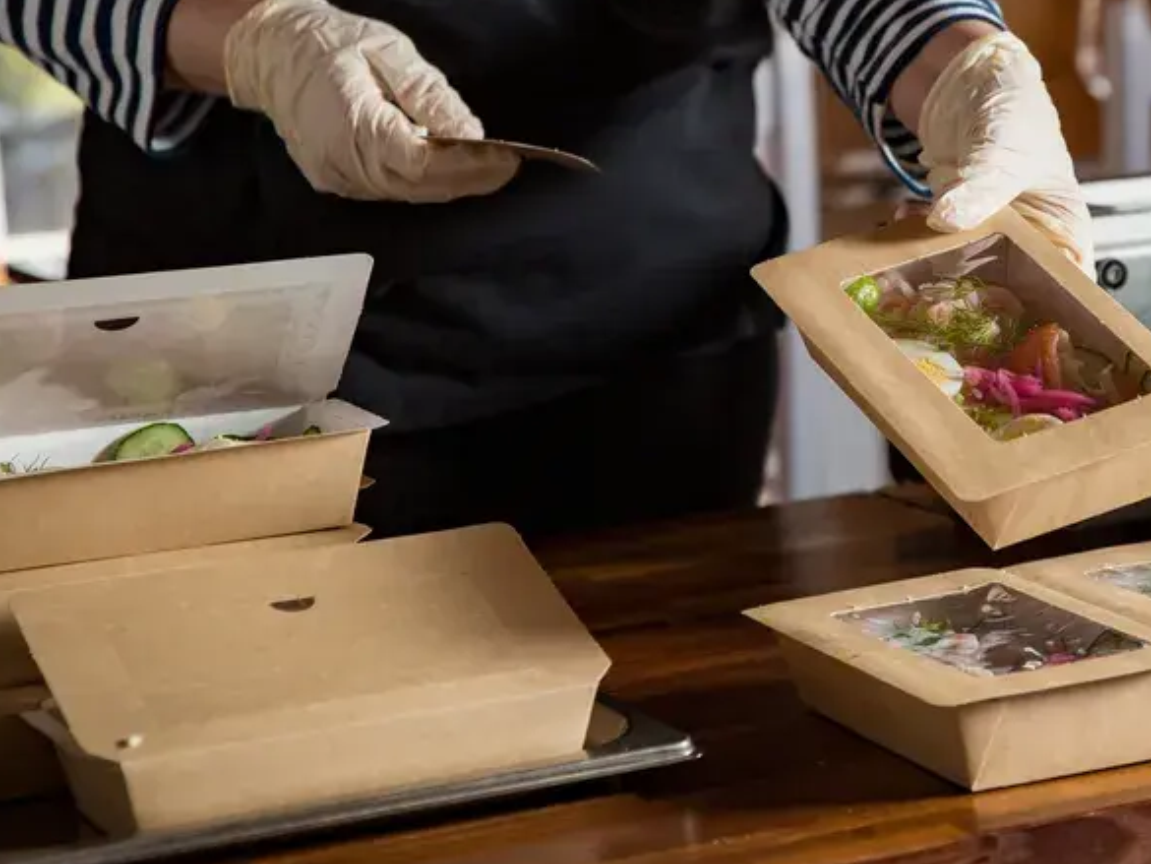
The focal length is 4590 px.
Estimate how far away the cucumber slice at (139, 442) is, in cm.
219.3
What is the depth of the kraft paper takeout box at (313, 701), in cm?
208.2
